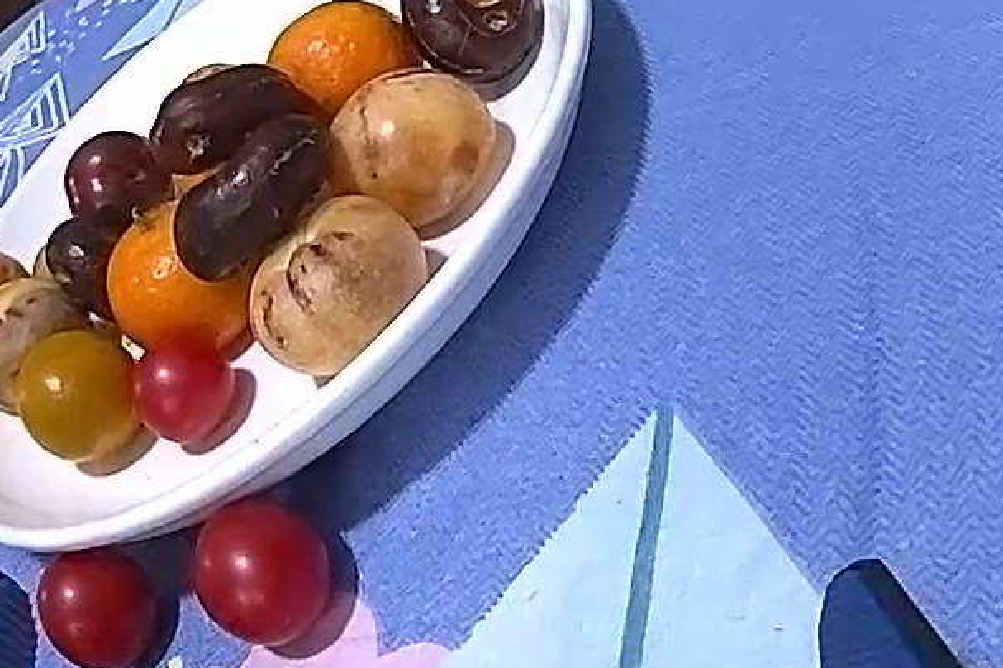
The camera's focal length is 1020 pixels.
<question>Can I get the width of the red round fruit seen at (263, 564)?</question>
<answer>Maybe 32 mm.</answer>
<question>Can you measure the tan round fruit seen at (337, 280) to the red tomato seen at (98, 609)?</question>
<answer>99 mm or so.</answer>
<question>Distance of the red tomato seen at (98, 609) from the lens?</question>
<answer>229 mm.</answer>
